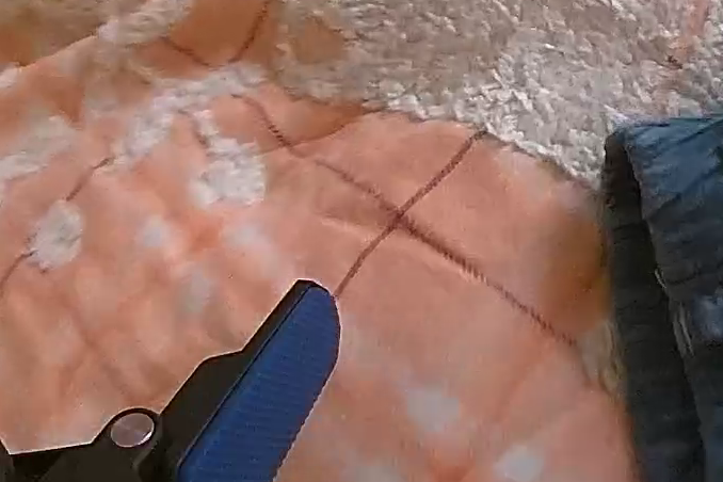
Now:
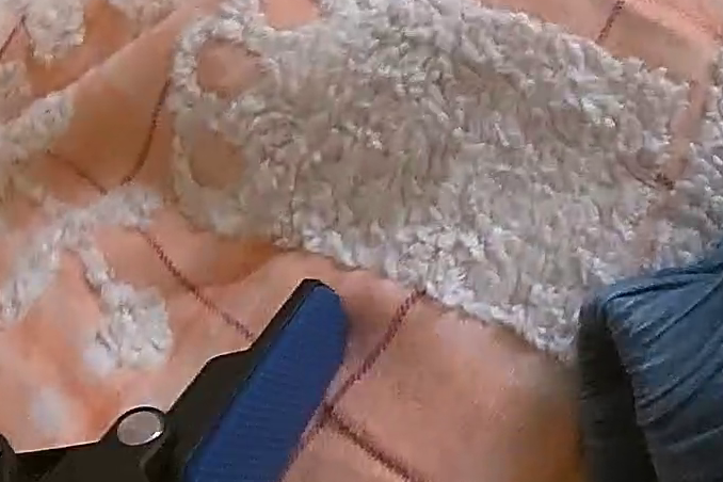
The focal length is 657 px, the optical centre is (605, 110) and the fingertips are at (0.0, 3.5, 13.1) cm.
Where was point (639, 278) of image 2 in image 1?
[651, 120]
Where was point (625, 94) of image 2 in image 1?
out of view
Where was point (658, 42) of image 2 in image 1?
out of view
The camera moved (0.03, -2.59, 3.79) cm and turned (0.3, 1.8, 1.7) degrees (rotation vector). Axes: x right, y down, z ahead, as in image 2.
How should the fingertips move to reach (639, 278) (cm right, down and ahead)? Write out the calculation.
Match in image 1: (651, 120)
Lens distortion: small
Without the rotation = (651, 120) rotated by (-0.3, -1.8, -1.7) degrees = (631, 122)
Parallax in y = 122 - 278 = -156 px
Pixels from centre = 122 - 110 = 12 px
Depth = (focal length * move down - pixels from centre * move ahead) / parallax = (657 * (-2.59) - 12 * 3.79) / (-156) = (-1701.63 - 45.48) / (-156) = -1747.11 / (-156) = 11.2 cm
Right of the camera = (x - centre x) * depth / focal length = (639 - 605) * 11.2 / 657 = 0.6 cm
Down from the camera = (y - centre y) * depth / focal length = (278 - 110) * 11.2 / 657 = 2.9 cm
From the fingertips = (right, down, depth) - fingertips = (0.6, 2.9, 11.2) - (0.0, 3.5, 13.1) = (0.6, -0.6, -1.9) cm
Between the fingers? maybe
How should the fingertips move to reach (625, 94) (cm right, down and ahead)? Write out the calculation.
Match in image 1: out of view, so can't triangulate
Depth ~ 13.8 cm
Right of the camera = (x - centre x) * depth / focal length = (625 - 605) * 13.8 / 657 = 0.4 cm
Down from the camera = (y - centre y) * depth / focal length = (94 - 110) * 13.8 / 657 = -0.3 cm
From the fingertips = (right, down, depth) - fingertips = (0.4, -0.3, 13.8) - (0.0, 3.5, 13.1) = (0.4, -3.8, 0.7) cm
Between the fingers? no
